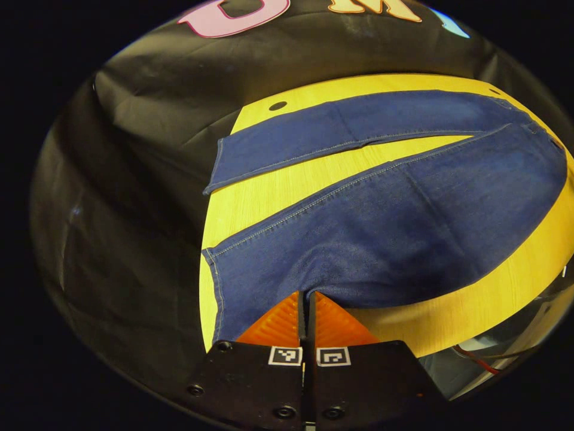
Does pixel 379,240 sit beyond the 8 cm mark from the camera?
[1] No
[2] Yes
[2]
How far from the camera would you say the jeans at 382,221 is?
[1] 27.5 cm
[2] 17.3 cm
[2]
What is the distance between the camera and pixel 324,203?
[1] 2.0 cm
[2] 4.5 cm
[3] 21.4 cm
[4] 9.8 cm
[3]
